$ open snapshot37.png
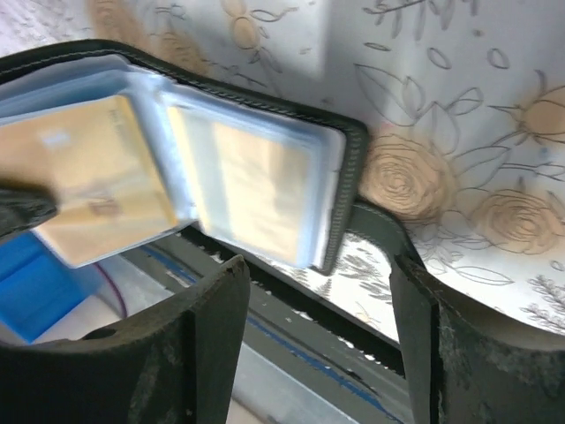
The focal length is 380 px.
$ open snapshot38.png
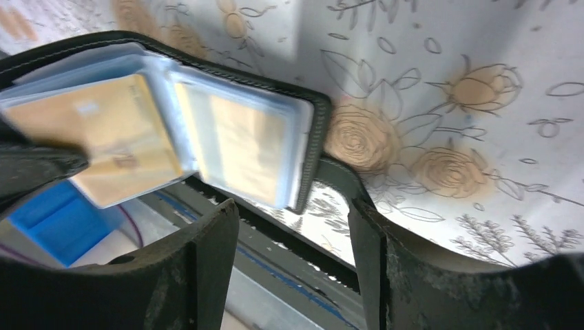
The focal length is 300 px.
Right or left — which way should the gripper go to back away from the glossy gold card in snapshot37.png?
right
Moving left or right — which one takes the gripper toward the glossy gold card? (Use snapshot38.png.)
left
